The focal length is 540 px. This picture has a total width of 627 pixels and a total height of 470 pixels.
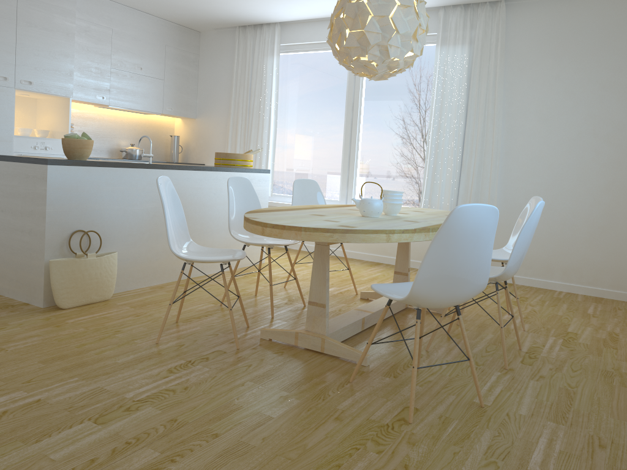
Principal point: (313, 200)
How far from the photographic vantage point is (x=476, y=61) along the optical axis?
533 centimetres

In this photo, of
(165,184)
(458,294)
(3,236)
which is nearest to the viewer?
(458,294)

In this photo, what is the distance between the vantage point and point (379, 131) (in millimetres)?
6047

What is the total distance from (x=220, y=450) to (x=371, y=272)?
11.9 feet

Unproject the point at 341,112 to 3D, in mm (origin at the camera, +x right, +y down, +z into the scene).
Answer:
(323, -1028, 6287)

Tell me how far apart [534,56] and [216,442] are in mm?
4586

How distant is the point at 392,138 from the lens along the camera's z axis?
5968 mm

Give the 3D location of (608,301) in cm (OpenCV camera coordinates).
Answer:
(257, 88, 472)

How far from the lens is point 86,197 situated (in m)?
3.65

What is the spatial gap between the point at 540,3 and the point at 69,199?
4429 mm

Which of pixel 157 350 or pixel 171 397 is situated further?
pixel 157 350

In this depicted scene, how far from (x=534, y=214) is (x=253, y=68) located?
15.1ft

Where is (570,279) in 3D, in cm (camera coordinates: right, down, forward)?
(237, 73, 500)

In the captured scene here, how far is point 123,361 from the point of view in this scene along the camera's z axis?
2636 mm

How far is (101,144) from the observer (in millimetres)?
6517

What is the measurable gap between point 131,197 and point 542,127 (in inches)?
147

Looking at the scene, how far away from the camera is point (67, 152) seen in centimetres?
367

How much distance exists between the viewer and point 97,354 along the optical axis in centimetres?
271

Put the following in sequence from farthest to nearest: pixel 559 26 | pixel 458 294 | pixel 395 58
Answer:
pixel 559 26 → pixel 395 58 → pixel 458 294

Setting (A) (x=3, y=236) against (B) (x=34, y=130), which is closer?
(A) (x=3, y=236)

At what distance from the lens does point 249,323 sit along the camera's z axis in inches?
134

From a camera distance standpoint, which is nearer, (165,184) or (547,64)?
(165,184)

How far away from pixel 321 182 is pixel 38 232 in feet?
11.6
